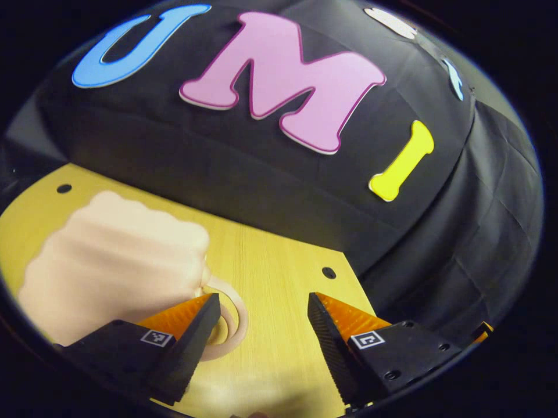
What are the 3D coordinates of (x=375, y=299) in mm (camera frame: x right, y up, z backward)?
(415, -424, -619)

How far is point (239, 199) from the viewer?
1.593ft

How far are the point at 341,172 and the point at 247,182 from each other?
0.762 feet

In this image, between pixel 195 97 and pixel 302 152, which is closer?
pixel 195 97

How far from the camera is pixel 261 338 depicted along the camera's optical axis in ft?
0.93

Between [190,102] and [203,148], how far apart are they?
122mm

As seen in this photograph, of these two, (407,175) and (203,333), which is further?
(407,175)

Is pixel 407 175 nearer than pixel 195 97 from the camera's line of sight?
No

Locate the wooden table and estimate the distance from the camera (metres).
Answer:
(272, 255), 0.516 metres

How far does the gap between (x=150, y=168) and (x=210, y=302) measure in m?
0.42

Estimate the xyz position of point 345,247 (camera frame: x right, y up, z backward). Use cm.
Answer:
(25.2, -16.1, -65.6)

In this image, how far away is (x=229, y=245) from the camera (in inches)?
18.64

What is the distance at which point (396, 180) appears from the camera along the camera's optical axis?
0.46 m

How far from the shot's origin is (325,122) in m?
0.35

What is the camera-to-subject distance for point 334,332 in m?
0.07

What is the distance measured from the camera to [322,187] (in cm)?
46.1

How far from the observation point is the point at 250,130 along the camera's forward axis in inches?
13.42

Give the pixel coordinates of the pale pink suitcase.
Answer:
(115, 261)

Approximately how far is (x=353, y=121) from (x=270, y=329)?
53.9 centimetres
